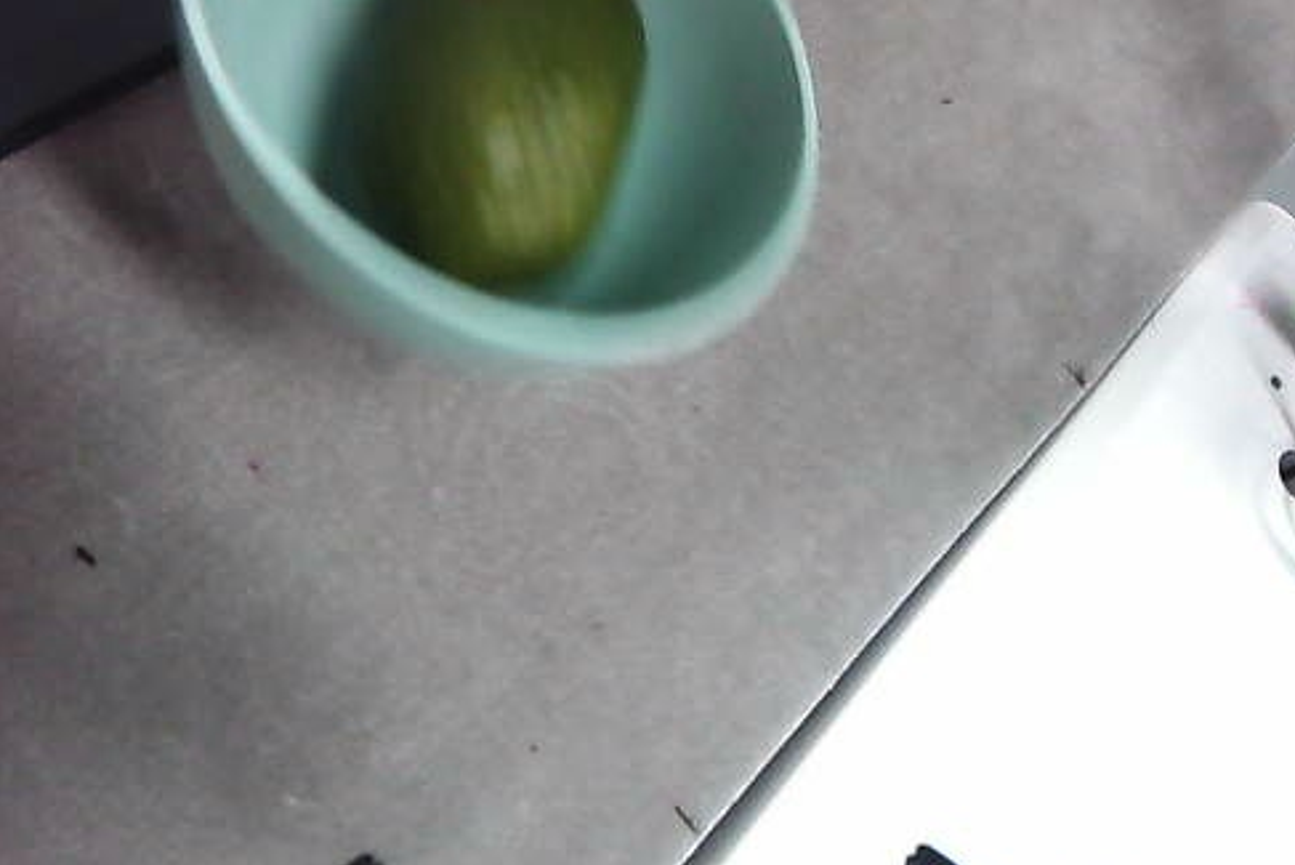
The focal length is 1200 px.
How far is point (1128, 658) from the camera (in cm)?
39.9
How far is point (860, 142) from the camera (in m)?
0.404
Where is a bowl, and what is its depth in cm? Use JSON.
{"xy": [698, 235], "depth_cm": 27.4}
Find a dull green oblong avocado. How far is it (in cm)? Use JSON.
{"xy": [519, 49], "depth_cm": 24.6}
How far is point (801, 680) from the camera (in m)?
0.344
